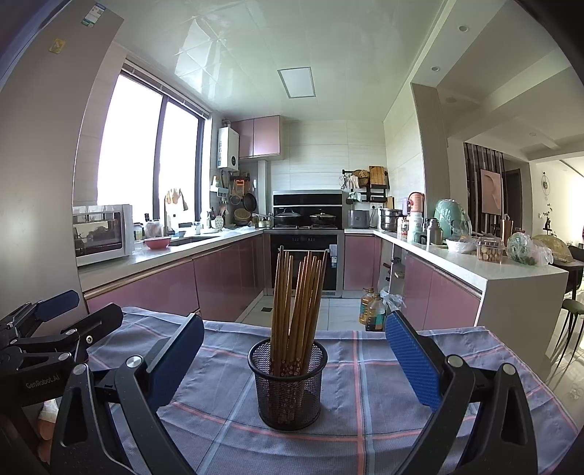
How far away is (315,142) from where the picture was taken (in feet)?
9.281

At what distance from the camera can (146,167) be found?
1.493 m

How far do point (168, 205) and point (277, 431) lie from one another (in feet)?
5.645

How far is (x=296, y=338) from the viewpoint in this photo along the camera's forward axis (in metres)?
0.263

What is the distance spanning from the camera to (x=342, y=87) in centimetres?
181.0

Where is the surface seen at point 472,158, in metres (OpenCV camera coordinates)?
(2.888, -1.516, 2.488)

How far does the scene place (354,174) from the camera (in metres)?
2.769

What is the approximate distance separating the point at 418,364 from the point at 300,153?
10.346ft

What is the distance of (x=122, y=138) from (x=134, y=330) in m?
1.565

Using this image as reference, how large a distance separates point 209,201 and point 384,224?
1.917 m

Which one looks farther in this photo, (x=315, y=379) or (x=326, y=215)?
(x=326, y=215)

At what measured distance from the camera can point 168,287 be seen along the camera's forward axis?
0.965 m

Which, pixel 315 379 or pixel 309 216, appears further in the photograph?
pixel 309 216

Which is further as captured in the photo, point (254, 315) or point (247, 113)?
point (247, 113)

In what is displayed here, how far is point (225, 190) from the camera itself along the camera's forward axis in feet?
8.405

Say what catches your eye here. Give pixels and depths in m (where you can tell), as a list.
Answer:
- black mesh holder (288, 383)
- plaid cloth (365, 402): 0.249 m

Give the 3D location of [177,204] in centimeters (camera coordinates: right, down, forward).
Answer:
(-86.9, -36.6, 149.7)

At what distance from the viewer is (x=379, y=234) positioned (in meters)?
2.020
